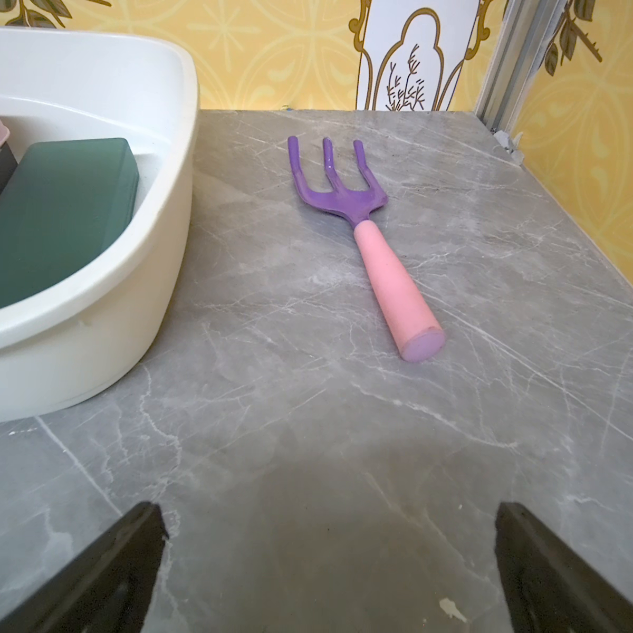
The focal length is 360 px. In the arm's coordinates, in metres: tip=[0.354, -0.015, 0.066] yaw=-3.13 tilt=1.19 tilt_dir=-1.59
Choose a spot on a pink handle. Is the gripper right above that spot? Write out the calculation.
Pink handle: pixel (415, 331)
Spot straight below the gripper: (310, 567)
Gap right in the image ≈ 0.052 m
Gap up in the image ≈ 0.097 m
Image right, in the arm's axes = (cos(yaw), sin(yaw)) = (cos(-3.13), sin(-3.13)) = (-1.000, -0.012)
Image up, in the arm's axes = (-sin(yaw), cos(yaw)) = (0.012, -1.000)
Move = gap right × image right + gap up × image up = 0.052 × (-1.000, -0.012) + 0.097 × (0.012, -1.000) = (-0.051, -0.098) m
Target = tip + move = (0.354, -0.015) + (-0.051, -0.098) = (0.303, -0.113) m
Distance to move = √((-0.051)² + (-0.098)²) = 0.110 m
Lined up (within 0.02 m)? 0.110 ≥ 0.02, so no
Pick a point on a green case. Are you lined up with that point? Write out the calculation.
Green case: pixel (60, 214)
Spot straight below the gripper: (310, 567)
Gap right in the image ≈ -0.158 m
Gap up in the image ≈ 0.162 m
Image right, in the arm's axes = (cos(yaw), sin(yaw)) = (cos(-3.13), sin(-3.13)) = (-1.000, -0.012)
Image up, in the arm's axes = (-sin(yaw), cos(yaw)) = (0.012, -1.000)
Move = gap right × image right + gap up × image up = -0.158 × (-1.000, -0.012) + 0.162 × (0.012, -1.000) = (0.160, -0.160) m
Target = tip + move = (0.354, -0.015) + (0.160, -0.160) = (0.514, -0.175) m
Distance to move = √(0.160² + (-0.160)²) = 0.226 m
Lined up (within 0.02 m)? 0.226 ≥ 0.02, so no
